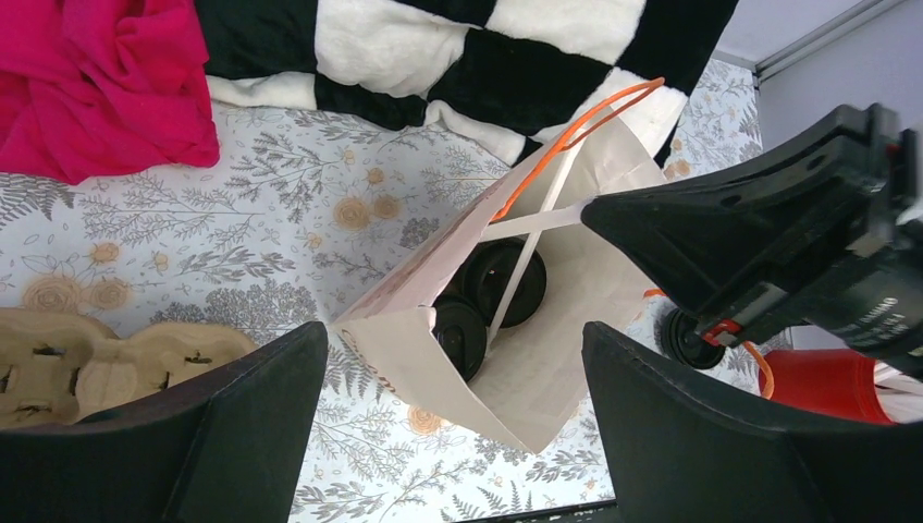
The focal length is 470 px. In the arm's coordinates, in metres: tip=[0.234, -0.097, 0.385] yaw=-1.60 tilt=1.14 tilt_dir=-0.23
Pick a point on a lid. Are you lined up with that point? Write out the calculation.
Lid: at (459, 331)
Where the gripper would land if lowered straight down: (318, 358)
Error right in the picture ≈ 0.106 m
Error up in the picture ≈ 0.021 m
Picture right, in the arm's axes = (cos(yaw), sin(yaw)) = (cos(-1.60), sin(-1.60)) = (-0.029, -1.000)
Picture up, in the arm's axes = (-sin(yaw), cos(yaw)) = (1.000, -0.029)
Move = error right × picture right + error up × picture up = 0.106 × (-0.029, -1.000) + 0.021 × (1.000, -0.029) = (0.018, -0.107) m
Target = tip + move = (0.234, -0.097) + (0.018, -0.107) = (0.252, -0.204) m
Distance to move = √(0.018² + (-0.107)²) = 0.109 m
Lined up (within 0.02 m)? 0.109 ≥ 0.02, so no
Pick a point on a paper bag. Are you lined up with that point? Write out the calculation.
Paper bag: at (514, 403)
Where the gripper would land if lowered straight down: (318, 358)
Error right in the picture ≈ 0.118 m
Error up in the picture ≈ -0.037 m
Picture right, in the arm's axes = (cos(yaw), sin(yaw)) = (cos(-1.60), sin(-1.60)) = (-0.029, -1.000)
Picture up, in the arm's axes = (-sin(yaw), cos(yaw)) = (1.000, -0.029)
Move = error right × picture right + error up × picture up = 0.118 × (-0.029, -1.000) + (-0.037) × (1.000, -0.029) = (-0.040, -0.117) m
Target = tip + move = (0.234, -0.097) + (-0.040, -0.117) = (0.194, -0.214) m
Distance to move = √((-0.040)² + (-0.117)²) = 0.124 m
Lined up (within 0.02 m)? 0.124 ≥ 0.02, so no
